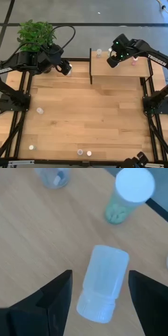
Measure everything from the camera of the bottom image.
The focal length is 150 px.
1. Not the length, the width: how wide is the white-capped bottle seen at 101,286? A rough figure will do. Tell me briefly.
Just about 3 centimeters.
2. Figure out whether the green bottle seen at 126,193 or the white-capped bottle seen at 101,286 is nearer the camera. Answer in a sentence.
I'd say the green bottle.
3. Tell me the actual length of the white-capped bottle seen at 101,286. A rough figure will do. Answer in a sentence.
My estimate is 6 centimeters.
